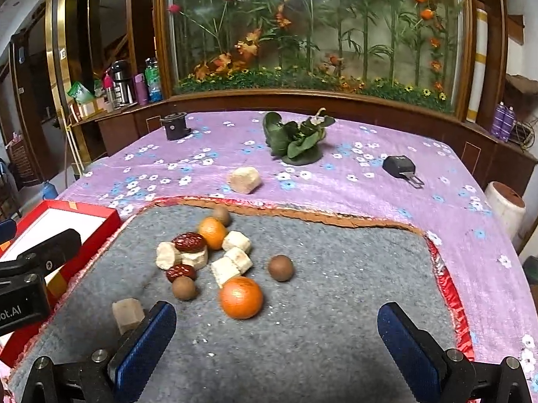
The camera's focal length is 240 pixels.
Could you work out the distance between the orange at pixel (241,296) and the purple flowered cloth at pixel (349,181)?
My estimate is 26.5 centimetres.
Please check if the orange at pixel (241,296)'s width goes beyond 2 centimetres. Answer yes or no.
yes
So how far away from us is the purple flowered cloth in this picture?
Its depth is about 36.3 centimetres.
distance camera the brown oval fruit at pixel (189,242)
It's roughly 22.1 centimetres from the lens.
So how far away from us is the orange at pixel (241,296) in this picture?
That's 17.8 centimetres.
